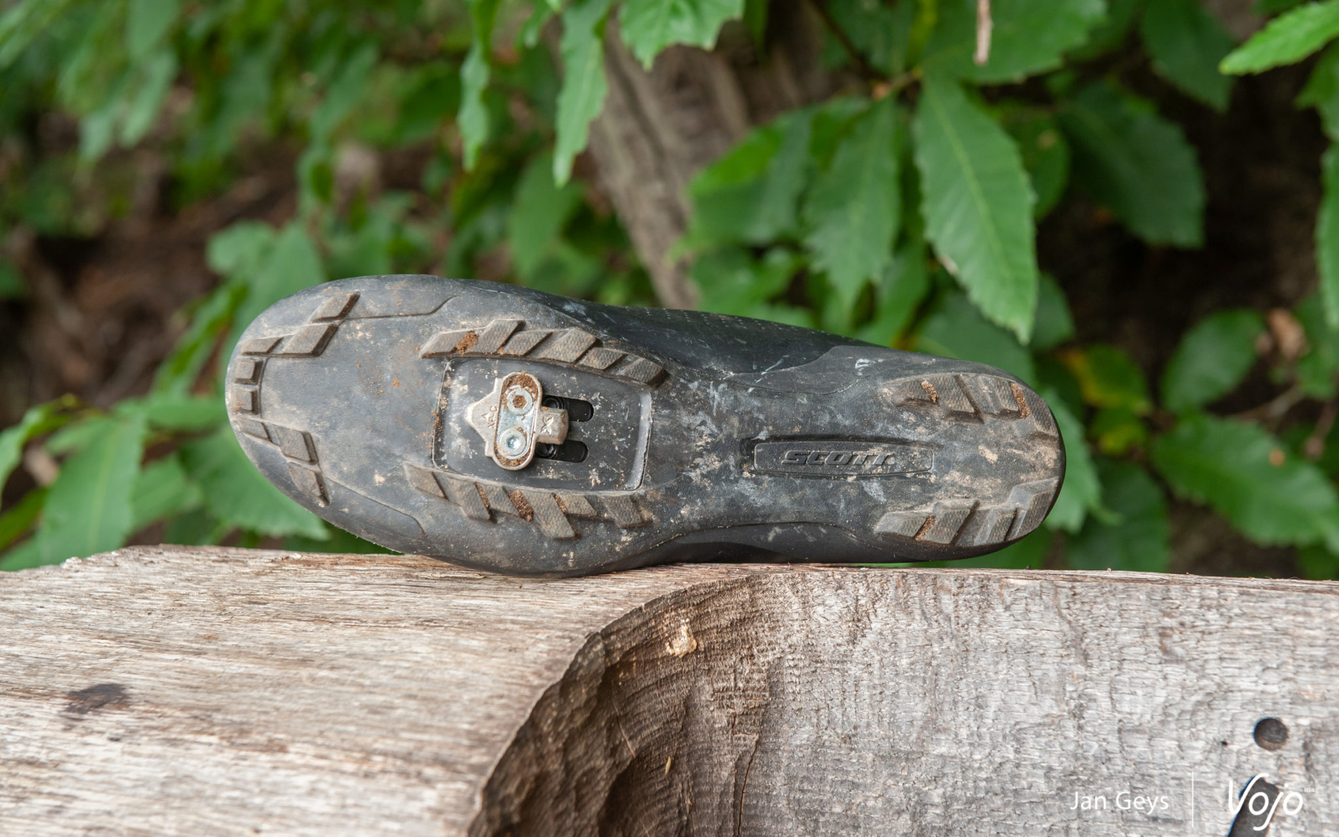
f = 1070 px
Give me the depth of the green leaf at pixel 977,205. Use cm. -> 44.4 cm.
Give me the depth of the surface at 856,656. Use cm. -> 33.4 cm.
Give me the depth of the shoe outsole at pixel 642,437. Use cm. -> 36.6 cm.
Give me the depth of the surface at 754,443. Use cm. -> 37.6 cm.
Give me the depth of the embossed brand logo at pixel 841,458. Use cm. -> 37.7 cm.
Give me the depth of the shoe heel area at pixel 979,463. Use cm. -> 37.2 cm.
